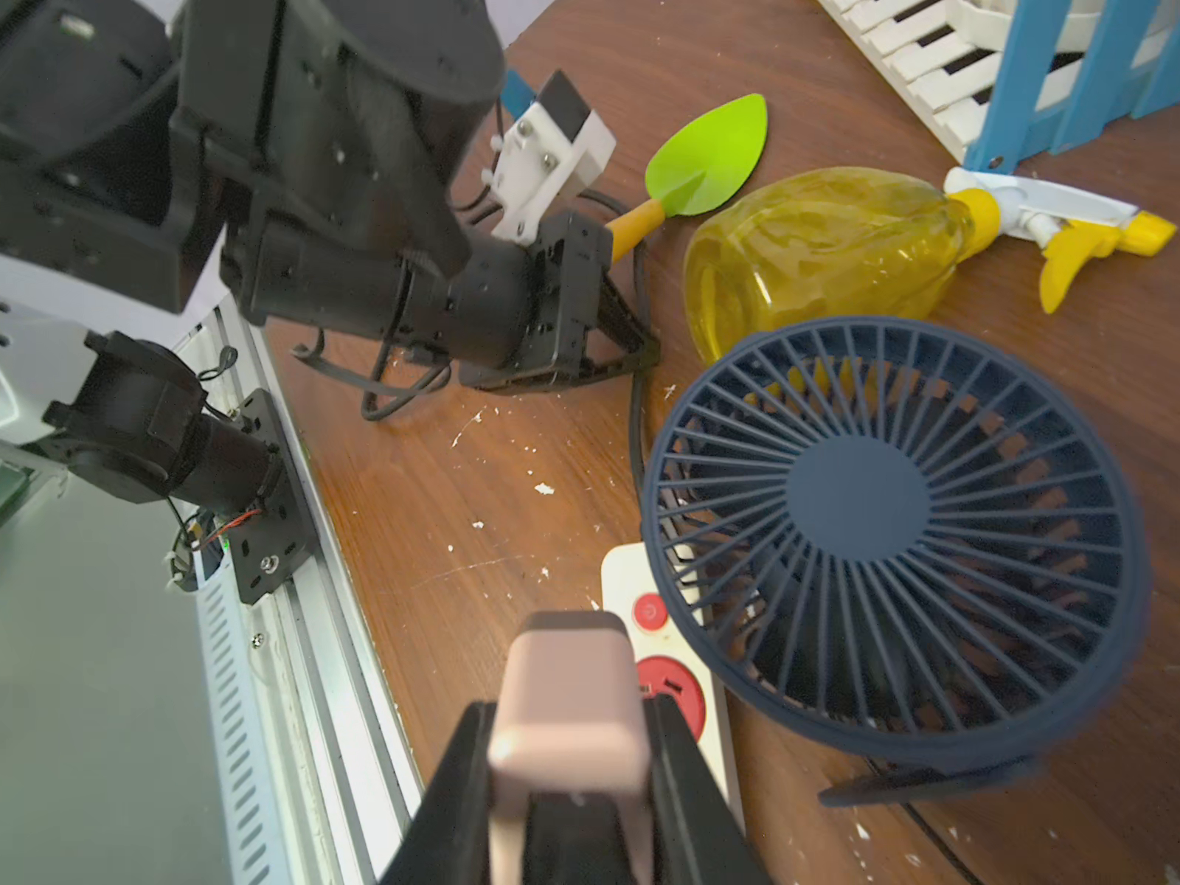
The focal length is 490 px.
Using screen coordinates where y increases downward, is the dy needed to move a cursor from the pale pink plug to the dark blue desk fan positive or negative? negative
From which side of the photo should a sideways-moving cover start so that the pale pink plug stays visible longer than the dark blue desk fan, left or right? right
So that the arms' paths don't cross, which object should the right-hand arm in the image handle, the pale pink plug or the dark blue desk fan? the dark blue desk fan
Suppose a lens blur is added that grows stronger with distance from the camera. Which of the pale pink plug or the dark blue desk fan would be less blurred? the pale pink plug
